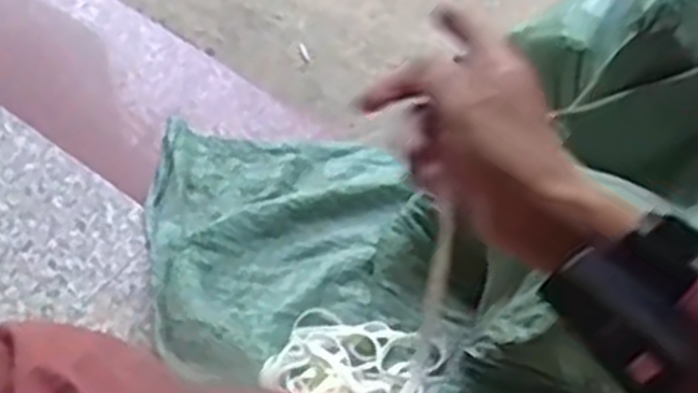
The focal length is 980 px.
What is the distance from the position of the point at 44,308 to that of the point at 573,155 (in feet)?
1.74

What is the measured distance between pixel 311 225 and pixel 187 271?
0.482 ft

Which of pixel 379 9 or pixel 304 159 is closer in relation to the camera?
pixel 304 159

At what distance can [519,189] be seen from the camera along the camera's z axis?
48.9cm

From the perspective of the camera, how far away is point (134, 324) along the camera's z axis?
95.5cm

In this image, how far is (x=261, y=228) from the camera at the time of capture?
1.02 m

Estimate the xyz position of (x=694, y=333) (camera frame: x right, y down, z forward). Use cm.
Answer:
(15.0, 6.0, 45.0)

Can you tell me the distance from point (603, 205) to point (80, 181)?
69.2cm

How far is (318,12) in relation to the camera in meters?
1.35

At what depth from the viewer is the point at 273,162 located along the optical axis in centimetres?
108.4

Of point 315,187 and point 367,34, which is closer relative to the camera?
point 315,187

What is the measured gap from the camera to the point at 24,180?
1041 millimetres

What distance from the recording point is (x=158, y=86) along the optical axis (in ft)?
3.87

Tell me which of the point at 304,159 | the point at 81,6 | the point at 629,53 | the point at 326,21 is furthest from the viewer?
the point at 326,21

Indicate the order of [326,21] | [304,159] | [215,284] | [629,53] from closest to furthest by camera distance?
[629,53] < [215,284] < [304,159] < [326,21]

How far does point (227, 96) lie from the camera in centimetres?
115.3

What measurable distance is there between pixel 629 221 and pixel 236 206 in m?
0.60

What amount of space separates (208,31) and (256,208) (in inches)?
12.33

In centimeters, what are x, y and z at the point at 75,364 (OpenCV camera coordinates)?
(-13.5, 8.3, 47.0)

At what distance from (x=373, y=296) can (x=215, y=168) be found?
0.23 meters

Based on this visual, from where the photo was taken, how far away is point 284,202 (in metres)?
1.03

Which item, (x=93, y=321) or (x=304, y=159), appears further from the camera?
(x=304, y=159)

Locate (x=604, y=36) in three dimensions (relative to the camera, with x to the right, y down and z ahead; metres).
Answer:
(0.266, -0.169, 1.081)
